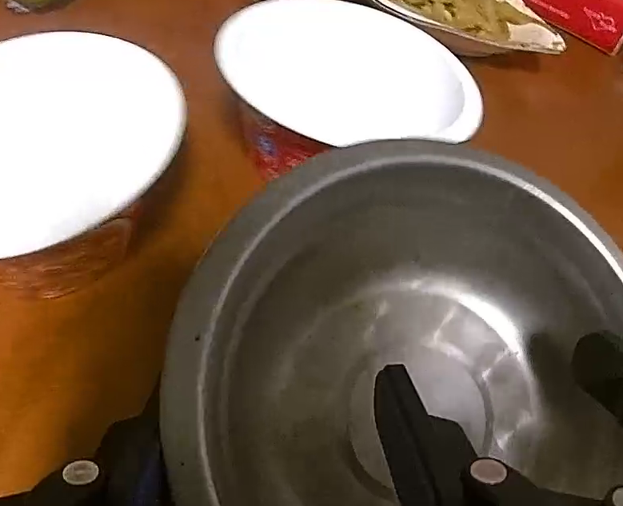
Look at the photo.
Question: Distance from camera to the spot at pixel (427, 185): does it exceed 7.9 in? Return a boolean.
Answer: false

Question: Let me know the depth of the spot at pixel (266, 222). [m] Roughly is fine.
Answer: 0.11 m

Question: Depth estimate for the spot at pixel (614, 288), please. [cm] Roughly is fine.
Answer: 13 cm

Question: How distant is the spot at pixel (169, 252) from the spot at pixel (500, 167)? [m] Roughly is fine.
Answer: 0.12 m

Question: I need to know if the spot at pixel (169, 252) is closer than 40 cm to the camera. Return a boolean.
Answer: true

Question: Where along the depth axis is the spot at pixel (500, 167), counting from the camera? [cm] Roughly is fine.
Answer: 14 cm

